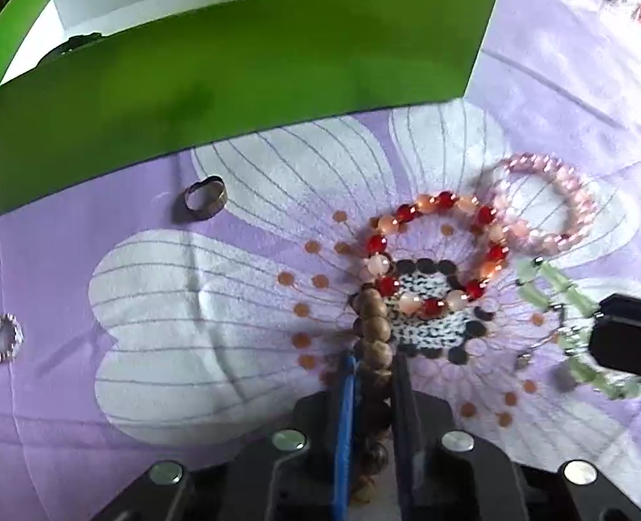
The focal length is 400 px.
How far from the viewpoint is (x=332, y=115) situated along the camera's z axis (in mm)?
192

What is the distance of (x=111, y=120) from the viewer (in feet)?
0.504

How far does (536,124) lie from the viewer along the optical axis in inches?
7.69

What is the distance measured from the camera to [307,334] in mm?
146

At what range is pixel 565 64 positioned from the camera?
22.7cm

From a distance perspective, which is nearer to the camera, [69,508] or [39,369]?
[69,508]

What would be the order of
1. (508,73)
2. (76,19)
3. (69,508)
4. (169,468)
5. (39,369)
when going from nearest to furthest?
(169,468) < (69,508) < (39,369) < (508,73) < (76,19)

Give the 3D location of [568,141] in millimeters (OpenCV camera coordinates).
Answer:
(141, -70, 190)

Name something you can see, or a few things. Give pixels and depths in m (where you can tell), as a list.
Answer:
- pink bead bracelet (553, 201)
- open green box (215, 97): 0.163 m
- small sparkly ring (6, 338)
- brown wooden bead bracelet (371, 331)
- dark ring (204, 197)
- purple flowered cloth (110, 435): 0.127 m

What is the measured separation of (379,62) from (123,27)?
0.222m

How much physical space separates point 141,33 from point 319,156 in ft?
0.323

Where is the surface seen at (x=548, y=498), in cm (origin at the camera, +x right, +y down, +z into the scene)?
(4.4, 4.9, 6.0)

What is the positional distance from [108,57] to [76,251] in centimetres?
8.7

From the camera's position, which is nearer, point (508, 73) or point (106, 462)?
point (106, 462)

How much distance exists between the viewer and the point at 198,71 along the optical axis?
0.148 metres

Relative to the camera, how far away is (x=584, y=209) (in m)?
0.167

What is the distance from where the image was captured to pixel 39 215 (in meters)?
0.172

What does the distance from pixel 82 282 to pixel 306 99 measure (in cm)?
13.3
